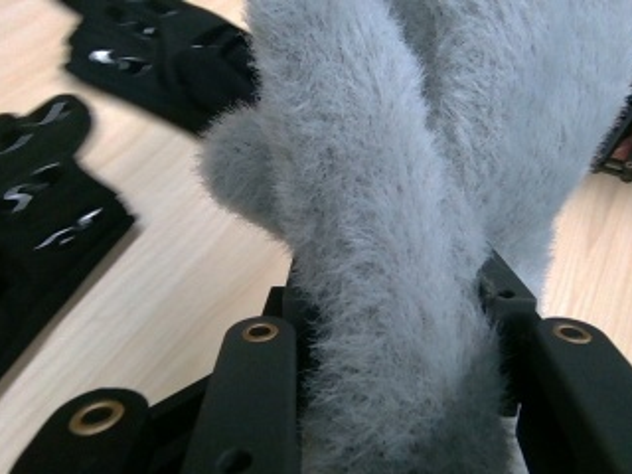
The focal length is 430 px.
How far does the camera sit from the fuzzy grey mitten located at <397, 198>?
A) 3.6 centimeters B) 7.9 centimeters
B
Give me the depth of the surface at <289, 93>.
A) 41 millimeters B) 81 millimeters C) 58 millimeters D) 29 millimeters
B
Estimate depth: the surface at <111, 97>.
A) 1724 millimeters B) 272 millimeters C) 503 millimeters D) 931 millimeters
B
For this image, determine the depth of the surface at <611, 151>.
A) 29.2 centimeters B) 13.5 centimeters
A
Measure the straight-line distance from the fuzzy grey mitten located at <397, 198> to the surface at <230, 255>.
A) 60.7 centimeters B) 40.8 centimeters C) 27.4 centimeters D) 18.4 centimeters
D
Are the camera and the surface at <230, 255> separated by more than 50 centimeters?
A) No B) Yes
A
